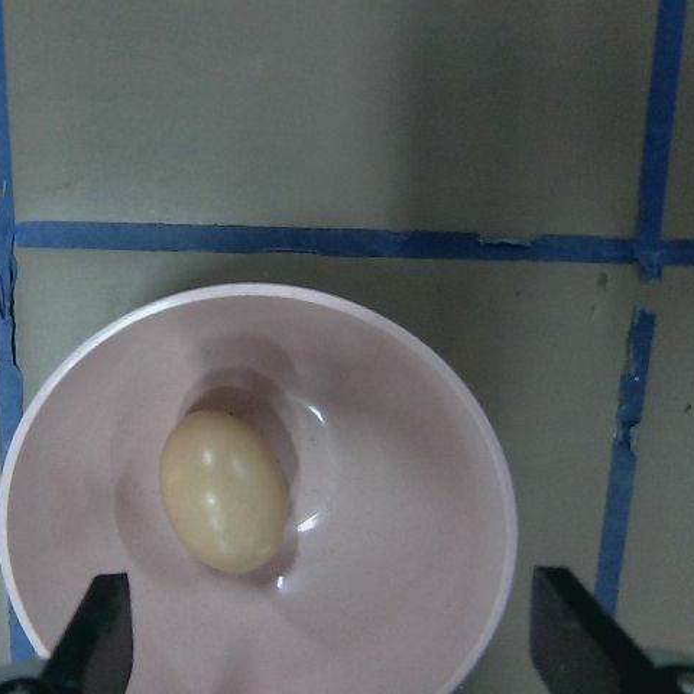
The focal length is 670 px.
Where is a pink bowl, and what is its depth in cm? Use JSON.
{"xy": [380, 596], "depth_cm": 23.3}
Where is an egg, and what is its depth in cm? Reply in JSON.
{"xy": [223, 485], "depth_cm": 22.3}
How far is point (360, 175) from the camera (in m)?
0.239
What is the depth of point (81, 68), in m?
0.232
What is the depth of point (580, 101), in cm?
23.4
